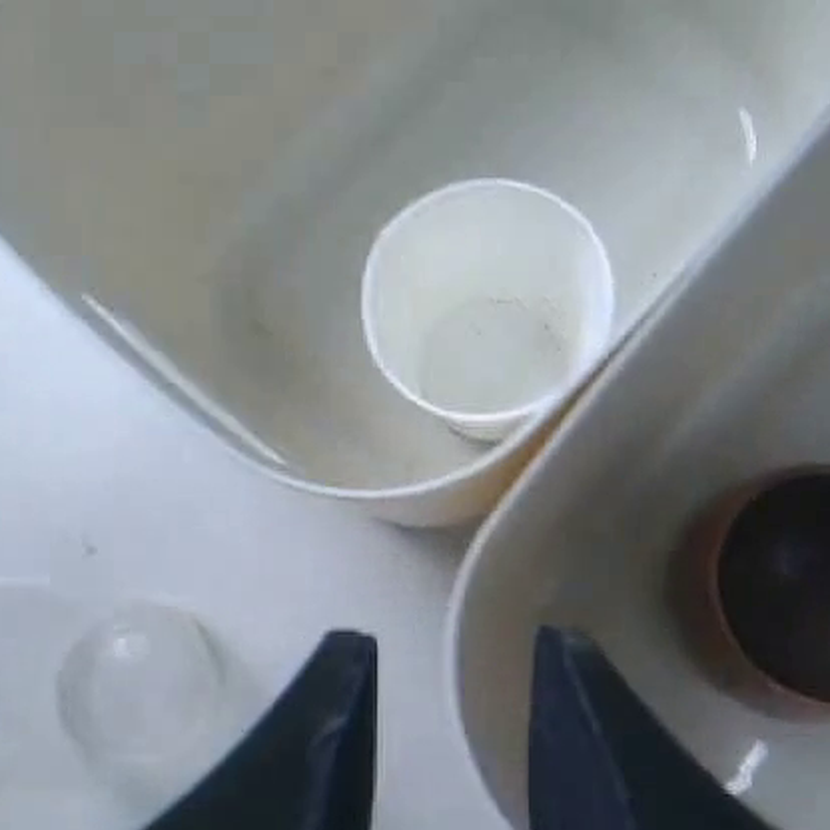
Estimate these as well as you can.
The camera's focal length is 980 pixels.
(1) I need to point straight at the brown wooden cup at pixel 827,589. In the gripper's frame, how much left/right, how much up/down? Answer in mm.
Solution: It's 123 mm right and 90 mm down in the gripper's frame.
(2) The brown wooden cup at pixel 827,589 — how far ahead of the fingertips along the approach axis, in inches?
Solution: 7.3 in.
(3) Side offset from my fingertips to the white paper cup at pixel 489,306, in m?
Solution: That's 0.014 m right.
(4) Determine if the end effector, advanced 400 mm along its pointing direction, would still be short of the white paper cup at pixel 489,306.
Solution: No
